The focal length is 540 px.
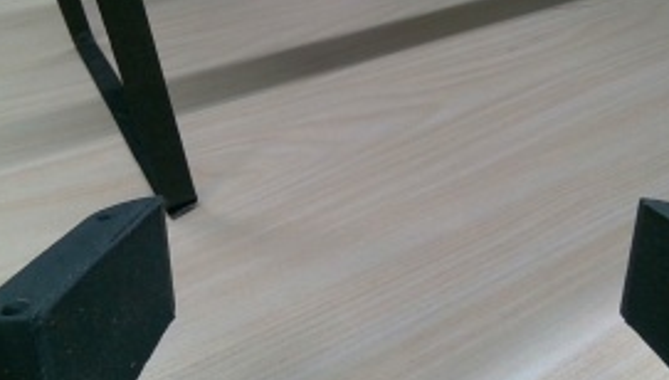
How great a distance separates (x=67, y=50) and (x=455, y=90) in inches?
10.15

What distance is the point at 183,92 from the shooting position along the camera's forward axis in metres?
0.30

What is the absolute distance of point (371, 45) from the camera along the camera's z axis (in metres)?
0.35

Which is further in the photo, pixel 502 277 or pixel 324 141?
pixel 324 141

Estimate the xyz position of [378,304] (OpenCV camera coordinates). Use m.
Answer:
(0.015, 0.038, 0.176)

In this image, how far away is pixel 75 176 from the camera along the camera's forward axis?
0.790ft

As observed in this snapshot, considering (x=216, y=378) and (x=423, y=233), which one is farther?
(x=423, y=233)

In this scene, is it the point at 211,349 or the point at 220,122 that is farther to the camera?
the point at 220,122

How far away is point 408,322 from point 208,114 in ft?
0.54

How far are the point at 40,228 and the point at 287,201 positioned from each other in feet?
0.32

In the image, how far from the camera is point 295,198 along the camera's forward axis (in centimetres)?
22.3

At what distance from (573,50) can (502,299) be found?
0.754ft

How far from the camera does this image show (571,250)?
19.3 cm

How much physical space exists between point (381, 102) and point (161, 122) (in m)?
0.13

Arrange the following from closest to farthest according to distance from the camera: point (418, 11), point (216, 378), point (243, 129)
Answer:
point (216, 378), point (243, 129), point (418, 11)

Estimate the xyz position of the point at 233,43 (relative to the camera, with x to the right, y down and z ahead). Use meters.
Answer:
(-0.068, -0.099, 0.361)

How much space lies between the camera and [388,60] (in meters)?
0.33

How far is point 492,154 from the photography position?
0.24 meters

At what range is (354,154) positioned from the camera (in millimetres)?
249

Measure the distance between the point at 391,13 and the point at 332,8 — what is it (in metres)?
0.05

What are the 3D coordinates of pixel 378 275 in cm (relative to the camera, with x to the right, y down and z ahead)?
(1.6, 3.0, 18.7)

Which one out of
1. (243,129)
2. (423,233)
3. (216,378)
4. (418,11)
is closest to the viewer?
(216,378)

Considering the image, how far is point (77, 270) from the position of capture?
0.07 meters
